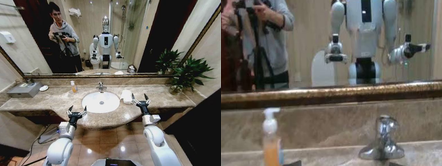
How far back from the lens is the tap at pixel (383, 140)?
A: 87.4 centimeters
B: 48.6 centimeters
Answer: B
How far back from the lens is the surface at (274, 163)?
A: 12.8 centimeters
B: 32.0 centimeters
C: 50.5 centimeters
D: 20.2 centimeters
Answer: C
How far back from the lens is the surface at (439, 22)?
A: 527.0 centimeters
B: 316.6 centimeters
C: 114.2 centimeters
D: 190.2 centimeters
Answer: D
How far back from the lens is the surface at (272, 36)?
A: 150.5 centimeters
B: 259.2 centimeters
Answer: A
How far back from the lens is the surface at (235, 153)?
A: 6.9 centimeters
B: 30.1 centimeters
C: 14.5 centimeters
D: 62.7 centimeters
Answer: D
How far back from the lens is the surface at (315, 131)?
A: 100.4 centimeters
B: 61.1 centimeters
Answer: B
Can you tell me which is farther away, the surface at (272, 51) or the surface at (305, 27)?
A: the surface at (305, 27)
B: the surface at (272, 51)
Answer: A
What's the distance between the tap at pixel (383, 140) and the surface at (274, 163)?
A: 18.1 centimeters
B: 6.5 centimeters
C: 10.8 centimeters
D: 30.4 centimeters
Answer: D
